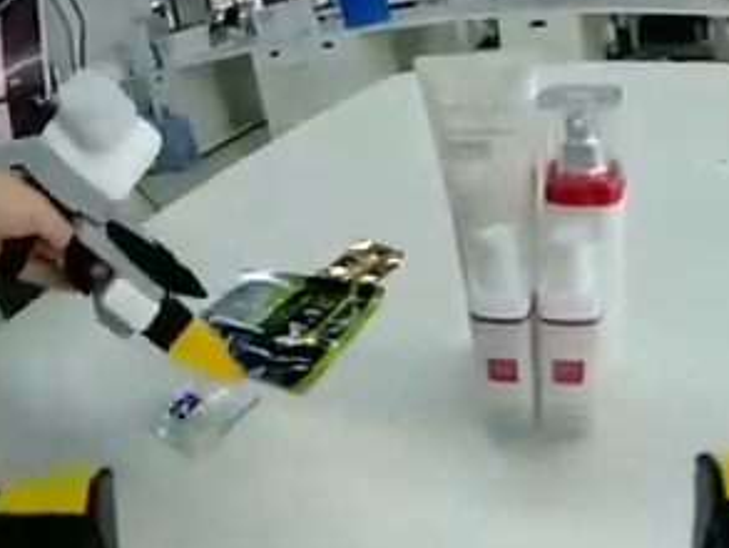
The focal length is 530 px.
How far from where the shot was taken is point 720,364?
0.257 m

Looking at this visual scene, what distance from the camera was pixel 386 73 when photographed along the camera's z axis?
2.854m

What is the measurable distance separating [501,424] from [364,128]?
0.659m

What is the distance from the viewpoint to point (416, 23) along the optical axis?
2.493 meters

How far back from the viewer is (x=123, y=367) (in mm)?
397

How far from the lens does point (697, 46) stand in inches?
88.36

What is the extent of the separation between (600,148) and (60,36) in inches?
184.78

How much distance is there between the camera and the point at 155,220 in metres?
0.680

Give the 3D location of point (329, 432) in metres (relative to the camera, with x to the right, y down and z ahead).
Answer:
(-0.021, 0.093, 0.298)

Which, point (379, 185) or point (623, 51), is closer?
point (379, 185)

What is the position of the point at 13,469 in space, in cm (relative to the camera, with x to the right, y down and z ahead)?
(-26.4, 15.0, 30.7)

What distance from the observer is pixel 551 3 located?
7.604 feet

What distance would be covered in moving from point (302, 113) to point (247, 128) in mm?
1153

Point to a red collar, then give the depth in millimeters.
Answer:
[585,183], 215 millimeters

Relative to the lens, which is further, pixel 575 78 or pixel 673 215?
pixel 575 78

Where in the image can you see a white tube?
[471, 245]

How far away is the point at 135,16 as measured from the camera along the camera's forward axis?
155.00 inches

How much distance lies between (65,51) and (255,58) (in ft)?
6.843

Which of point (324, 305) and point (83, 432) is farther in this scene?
point (324, 305)
